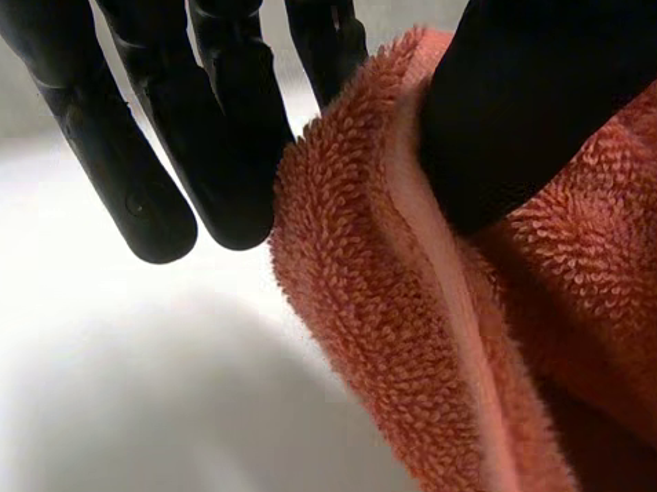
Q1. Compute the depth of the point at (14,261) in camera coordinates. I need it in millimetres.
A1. Somewhere near 324 millimetres.

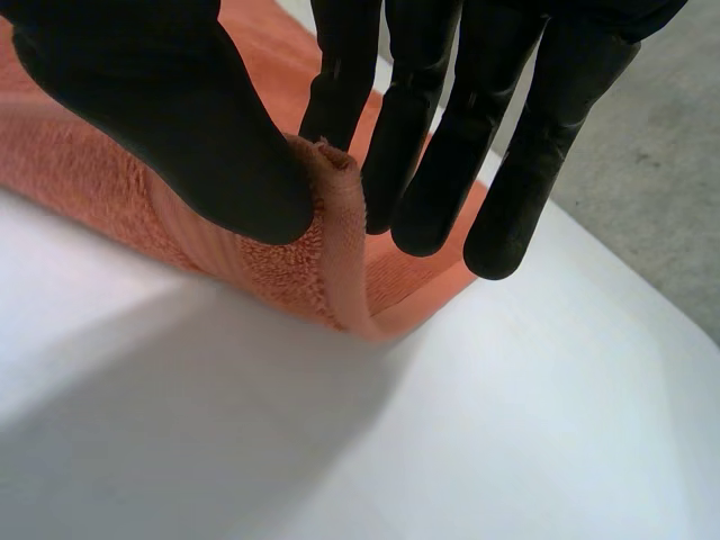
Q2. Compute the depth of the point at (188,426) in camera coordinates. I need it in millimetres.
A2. Somewhere near 140 millimetres.

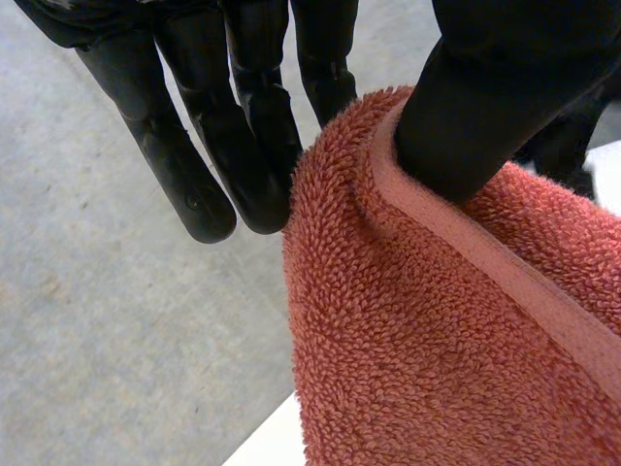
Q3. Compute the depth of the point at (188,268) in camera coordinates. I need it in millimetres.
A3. Somewhere near 678 millimetres.

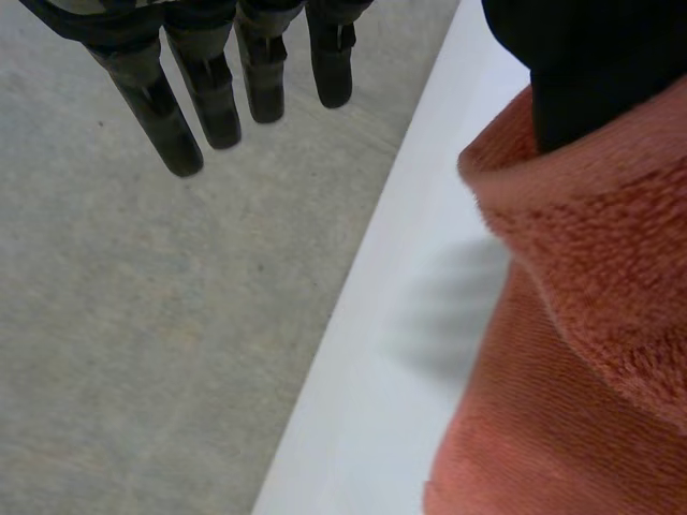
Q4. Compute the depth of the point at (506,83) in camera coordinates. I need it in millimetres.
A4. Somewhere near 319 millimetres.

